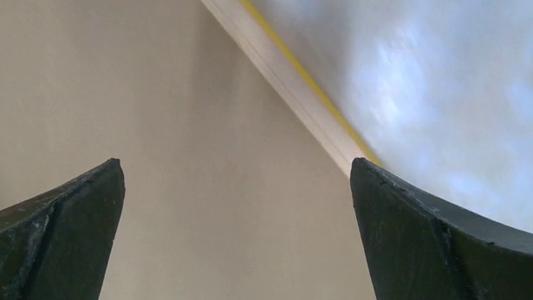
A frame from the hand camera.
Give the lateral move that would center the gripper on the backing board seen at (53, 75). (in cm) 11.6 centimeters left
In the direction the fingers point, how far is the backing board seen at (53, 75) ahead of the jaws? (in cm) 8.7 centimeters
